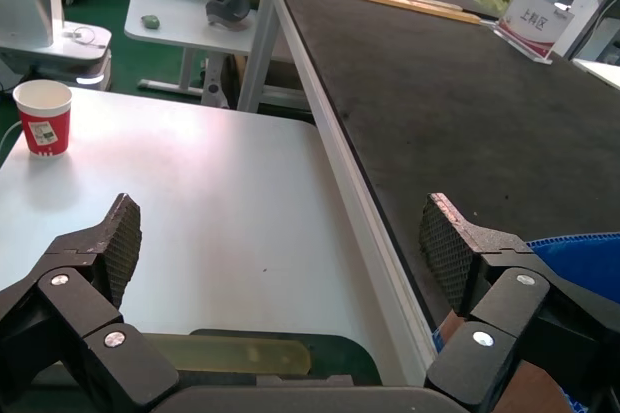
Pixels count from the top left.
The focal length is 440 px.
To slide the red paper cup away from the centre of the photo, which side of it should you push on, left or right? right
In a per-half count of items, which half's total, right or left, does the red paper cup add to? left
